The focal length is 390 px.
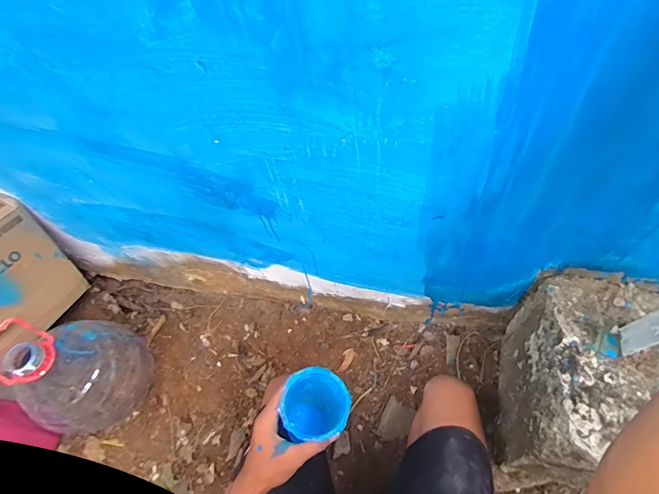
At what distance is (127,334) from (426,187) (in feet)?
2.754

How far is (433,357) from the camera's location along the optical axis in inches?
34.15

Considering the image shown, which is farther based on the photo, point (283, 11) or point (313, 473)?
point (313, 473)

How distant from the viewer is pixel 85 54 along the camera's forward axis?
0.461m

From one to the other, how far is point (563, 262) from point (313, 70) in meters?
0.480

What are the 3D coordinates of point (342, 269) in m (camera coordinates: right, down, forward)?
(0.030, 0.045, 0.802)

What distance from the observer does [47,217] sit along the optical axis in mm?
909

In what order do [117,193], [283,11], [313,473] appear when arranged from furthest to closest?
[117,193] → [313,473] → [283,11]

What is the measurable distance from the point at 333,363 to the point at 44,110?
71.6 cm

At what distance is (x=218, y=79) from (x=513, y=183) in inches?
14.57

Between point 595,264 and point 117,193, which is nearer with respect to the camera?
point 595,264

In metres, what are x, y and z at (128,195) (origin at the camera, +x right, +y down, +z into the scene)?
(-0.365, -0.094, 0.747)

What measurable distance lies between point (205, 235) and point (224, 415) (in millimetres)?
436

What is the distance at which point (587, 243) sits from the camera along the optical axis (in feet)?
1.782

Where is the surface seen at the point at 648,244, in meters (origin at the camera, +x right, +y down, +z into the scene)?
(0.444, -0.004, 0.511)

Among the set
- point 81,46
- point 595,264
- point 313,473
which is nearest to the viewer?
point 81,46

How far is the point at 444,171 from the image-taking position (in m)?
0.485

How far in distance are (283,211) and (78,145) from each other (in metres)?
0.317

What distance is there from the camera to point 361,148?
0.486m

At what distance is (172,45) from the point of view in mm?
423

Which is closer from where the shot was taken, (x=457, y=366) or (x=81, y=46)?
(x=81, y=46)

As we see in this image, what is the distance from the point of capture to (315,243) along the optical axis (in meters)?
0.721

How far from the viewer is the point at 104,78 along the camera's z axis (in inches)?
19.24
